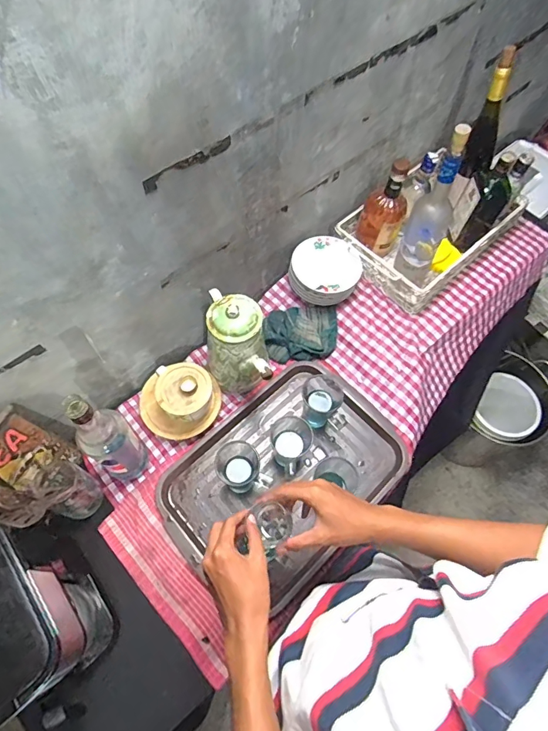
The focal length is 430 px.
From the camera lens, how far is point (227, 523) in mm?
531

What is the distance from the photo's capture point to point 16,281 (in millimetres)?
520

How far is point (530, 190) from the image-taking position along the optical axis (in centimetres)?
143.6

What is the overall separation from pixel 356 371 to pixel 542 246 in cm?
61.8

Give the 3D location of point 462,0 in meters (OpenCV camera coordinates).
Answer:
(0.331, -0.640, 0.730)

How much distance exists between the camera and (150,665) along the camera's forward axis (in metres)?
0.670

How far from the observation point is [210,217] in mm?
688

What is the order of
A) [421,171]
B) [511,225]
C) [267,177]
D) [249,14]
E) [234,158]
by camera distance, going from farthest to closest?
1. [511,225]
2. [421,171]
3. [267,177]
4. [234,158]
5. [249,14]

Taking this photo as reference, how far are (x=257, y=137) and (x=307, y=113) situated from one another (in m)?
0.108

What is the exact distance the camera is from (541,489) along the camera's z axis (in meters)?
1.580

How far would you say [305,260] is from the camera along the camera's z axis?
3.000 feet

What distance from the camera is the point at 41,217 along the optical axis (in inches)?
19.06

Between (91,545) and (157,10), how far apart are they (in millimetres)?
767

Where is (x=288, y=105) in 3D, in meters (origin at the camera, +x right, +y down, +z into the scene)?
(0.023, -0.397, 0.639)

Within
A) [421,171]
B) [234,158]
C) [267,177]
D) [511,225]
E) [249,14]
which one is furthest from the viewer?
[511,225]

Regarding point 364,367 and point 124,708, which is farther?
point 364,367

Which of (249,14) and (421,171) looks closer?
(249,14)

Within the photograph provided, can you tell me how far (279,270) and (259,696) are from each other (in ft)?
2.496

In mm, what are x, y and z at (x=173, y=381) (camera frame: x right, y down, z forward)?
(-182, 29, 771)

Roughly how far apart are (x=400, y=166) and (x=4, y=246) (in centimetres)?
69.3

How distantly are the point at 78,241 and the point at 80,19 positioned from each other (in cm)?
23.9

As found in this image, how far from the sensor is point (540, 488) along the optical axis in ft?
5.192

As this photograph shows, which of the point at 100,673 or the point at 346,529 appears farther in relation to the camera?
the point at 100,673
